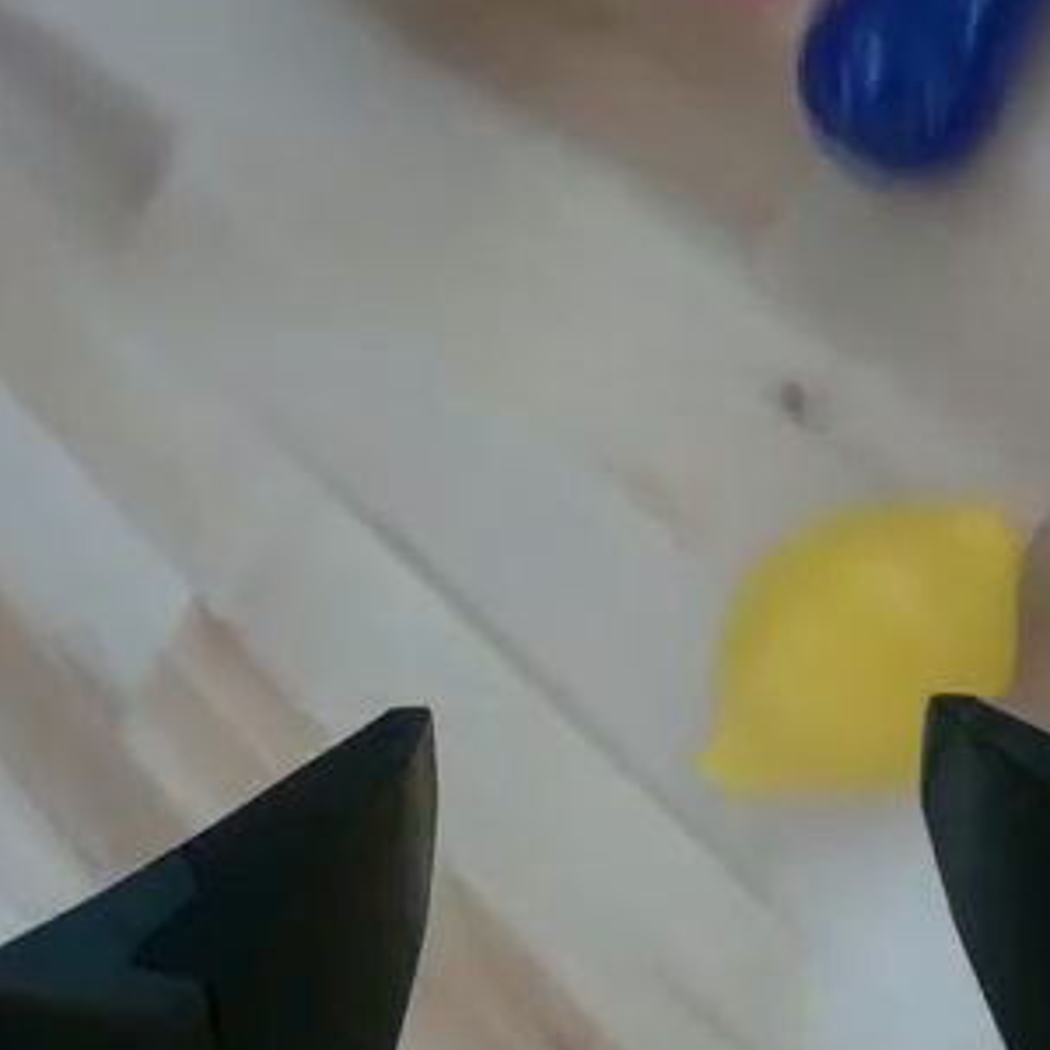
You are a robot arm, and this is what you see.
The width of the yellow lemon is 5 cm.
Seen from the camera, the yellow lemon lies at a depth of 17 cm.
